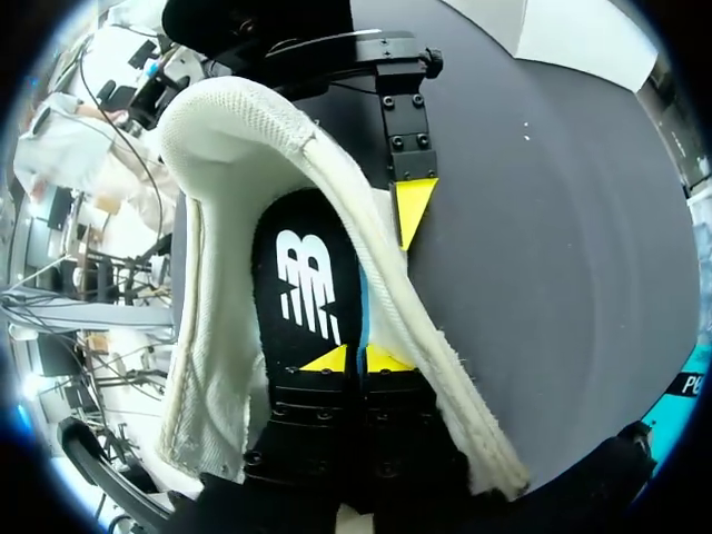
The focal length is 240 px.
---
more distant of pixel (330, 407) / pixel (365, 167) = pixel (365, 167)
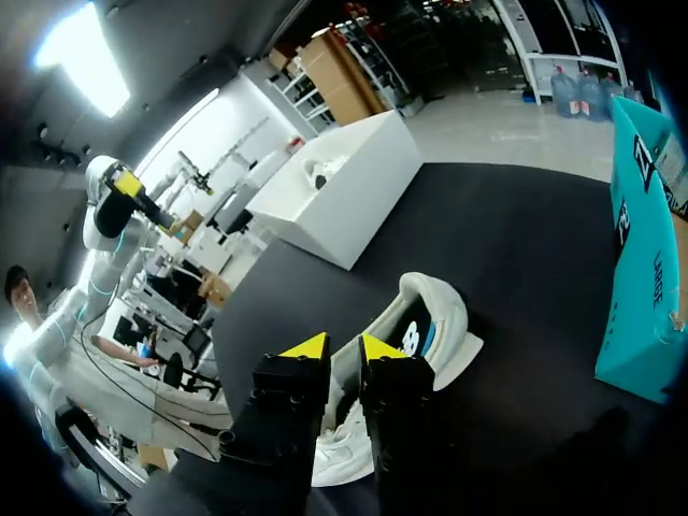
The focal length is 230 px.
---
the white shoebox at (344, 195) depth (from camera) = 35.8cm
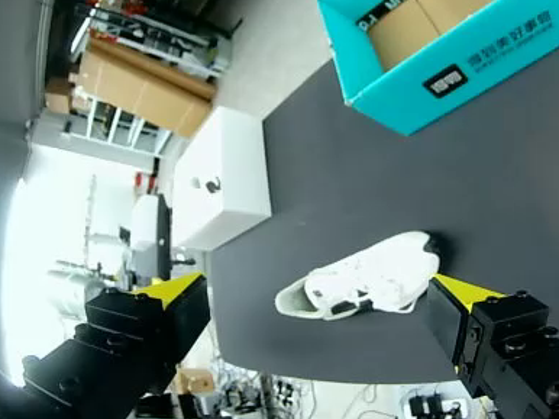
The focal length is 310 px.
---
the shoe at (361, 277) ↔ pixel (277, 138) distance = 48.7cm
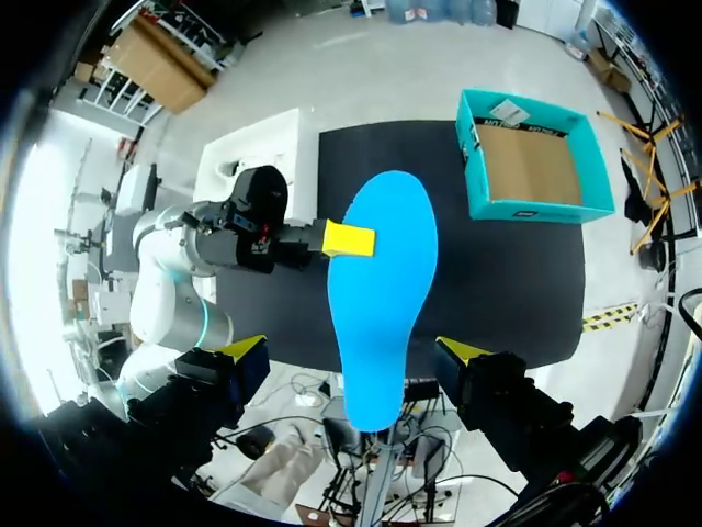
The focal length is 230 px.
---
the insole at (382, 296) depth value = 18.3cm
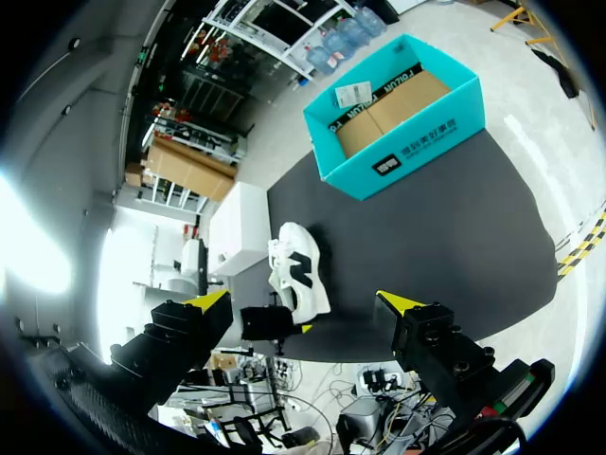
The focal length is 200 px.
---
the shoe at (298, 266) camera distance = 49.5cm
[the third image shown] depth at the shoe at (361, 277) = 43.4cm
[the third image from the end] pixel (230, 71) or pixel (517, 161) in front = pixel (517, 161)
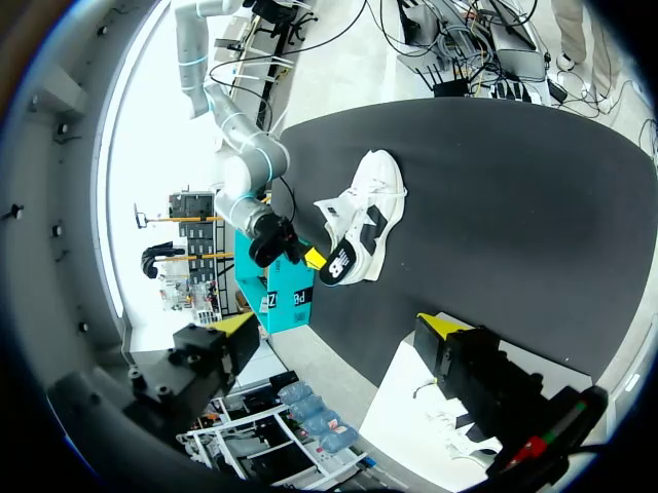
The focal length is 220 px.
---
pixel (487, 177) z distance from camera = 27.8cm
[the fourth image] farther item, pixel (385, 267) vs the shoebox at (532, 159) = the shoebox at (532, 159)
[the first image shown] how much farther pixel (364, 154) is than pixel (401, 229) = 4.1cm
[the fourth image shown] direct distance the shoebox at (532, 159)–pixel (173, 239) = 79.7cm
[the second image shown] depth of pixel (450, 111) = 218.2cm
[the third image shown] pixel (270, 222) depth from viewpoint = 78.5cm
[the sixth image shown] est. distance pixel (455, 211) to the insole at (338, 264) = 23.8cm
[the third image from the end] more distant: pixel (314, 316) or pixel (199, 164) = pixel (199, 164)
